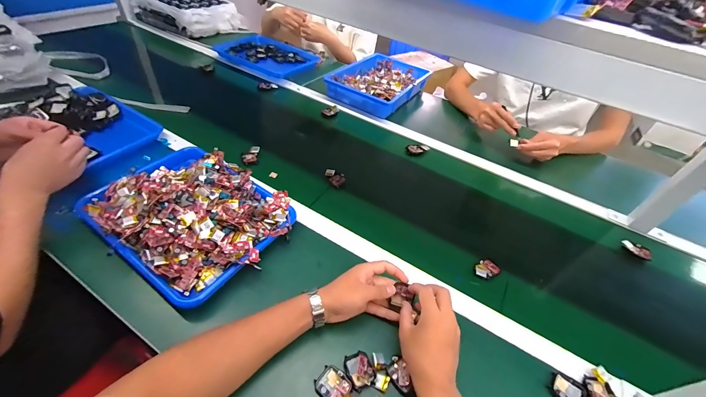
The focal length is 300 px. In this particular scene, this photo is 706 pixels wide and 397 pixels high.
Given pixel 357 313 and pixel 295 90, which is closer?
pixel 357 313

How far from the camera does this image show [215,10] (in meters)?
1.174

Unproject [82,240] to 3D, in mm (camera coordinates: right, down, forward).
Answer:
(-441, 68, 487)

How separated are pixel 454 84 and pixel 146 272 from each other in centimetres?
100.7

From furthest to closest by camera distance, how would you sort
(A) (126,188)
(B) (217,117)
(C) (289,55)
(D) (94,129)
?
(C) (289,55), (B) (217,117), (D) (94,129), (A) (126,188)

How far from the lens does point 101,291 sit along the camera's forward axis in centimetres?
50.4

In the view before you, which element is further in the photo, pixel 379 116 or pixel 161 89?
pixel 161 89

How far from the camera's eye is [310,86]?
3.362 ft

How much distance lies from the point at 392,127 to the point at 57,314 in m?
0.835

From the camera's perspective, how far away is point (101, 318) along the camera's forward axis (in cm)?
53.1

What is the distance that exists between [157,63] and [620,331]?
5.969 ft

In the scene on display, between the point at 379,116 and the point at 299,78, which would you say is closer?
the point at 379,116

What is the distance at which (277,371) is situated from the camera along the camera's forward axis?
15.84 inches

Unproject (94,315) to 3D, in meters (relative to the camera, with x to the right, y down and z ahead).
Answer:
(-0.455, 0.206, 0.526)

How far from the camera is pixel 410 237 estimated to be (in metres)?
0.617

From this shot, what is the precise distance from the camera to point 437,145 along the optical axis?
2.786 feet

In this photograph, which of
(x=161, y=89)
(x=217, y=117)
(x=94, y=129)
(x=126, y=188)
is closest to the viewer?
(x=126, y=188)

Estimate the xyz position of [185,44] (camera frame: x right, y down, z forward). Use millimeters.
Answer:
(-571, -526, 1019)

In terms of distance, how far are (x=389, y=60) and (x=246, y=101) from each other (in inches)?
21.31

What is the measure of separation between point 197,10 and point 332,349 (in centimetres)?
127.7

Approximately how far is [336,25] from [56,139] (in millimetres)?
1022

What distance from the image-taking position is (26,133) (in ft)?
1.798

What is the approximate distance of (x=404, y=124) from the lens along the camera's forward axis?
1.040 m
